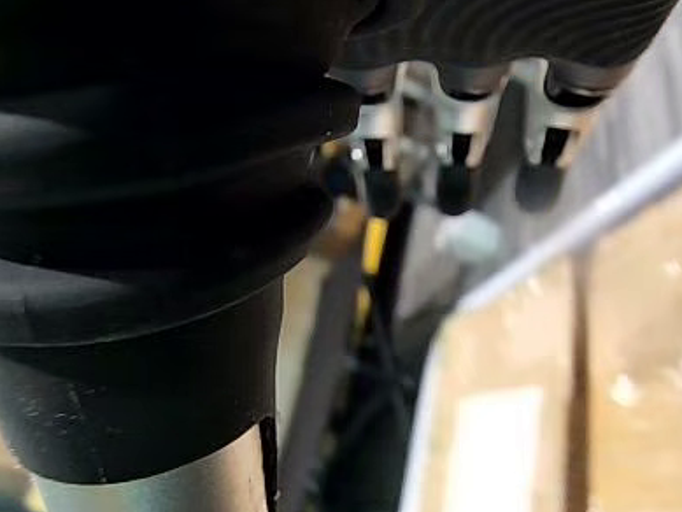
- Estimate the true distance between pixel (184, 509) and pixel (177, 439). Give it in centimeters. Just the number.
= 1.2
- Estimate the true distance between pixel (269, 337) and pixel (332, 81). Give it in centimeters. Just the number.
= 3.2
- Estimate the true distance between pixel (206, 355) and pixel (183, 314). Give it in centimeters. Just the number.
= 0.9
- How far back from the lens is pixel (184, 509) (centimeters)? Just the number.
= 6.9
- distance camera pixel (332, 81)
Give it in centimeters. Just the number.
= 6.2
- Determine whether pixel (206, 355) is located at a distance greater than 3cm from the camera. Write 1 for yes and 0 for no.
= 1
